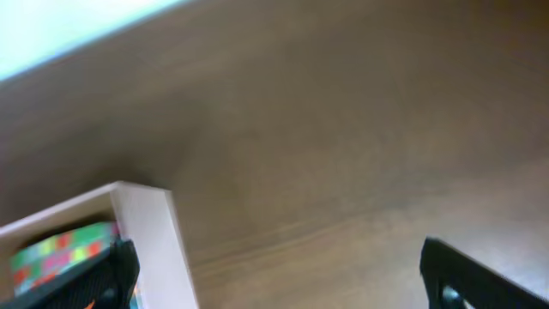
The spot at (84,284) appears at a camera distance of 2.7 inches.
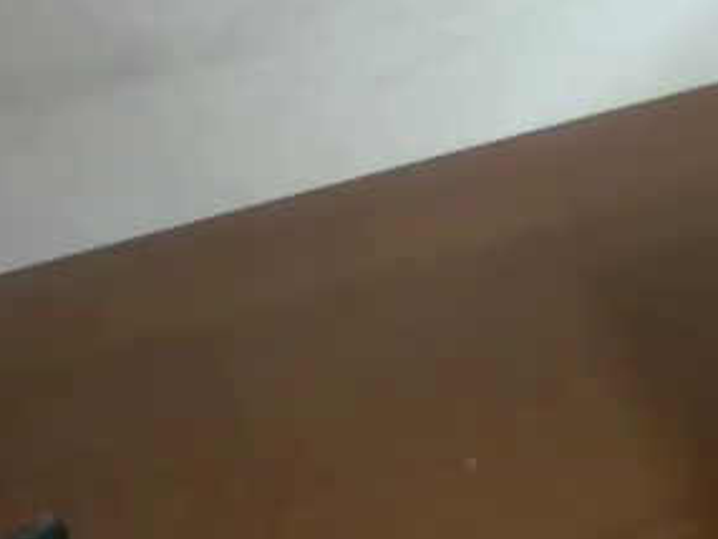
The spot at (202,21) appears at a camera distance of 22.7 inches.
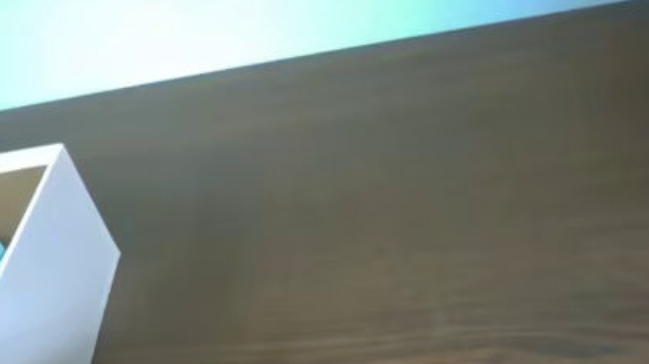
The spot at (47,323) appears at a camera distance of 10.3 inches.
